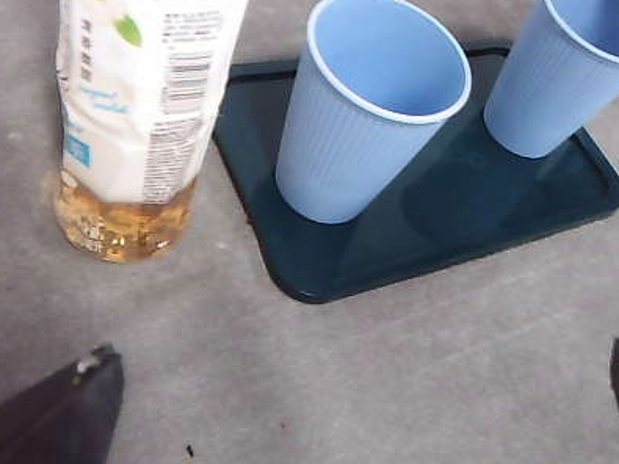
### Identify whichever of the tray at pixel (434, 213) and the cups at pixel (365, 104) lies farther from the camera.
the tray

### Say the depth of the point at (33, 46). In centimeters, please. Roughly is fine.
41 centimeters

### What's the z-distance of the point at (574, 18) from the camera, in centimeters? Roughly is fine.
44 centimeters

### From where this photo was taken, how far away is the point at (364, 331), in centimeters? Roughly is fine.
38 centimeters

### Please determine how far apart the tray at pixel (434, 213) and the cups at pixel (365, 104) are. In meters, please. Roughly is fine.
0.14 meters

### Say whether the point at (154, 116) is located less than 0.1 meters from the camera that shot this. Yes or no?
no

